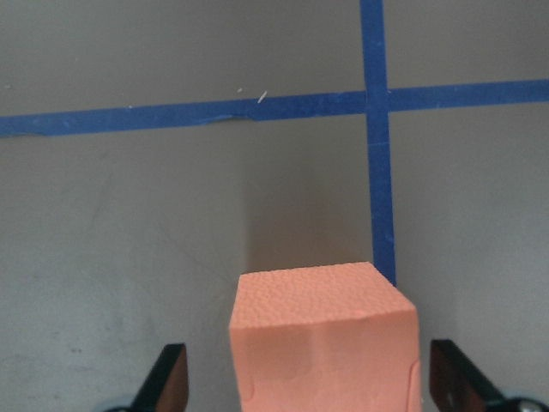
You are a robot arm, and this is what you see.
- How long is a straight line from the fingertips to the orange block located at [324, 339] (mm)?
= 44
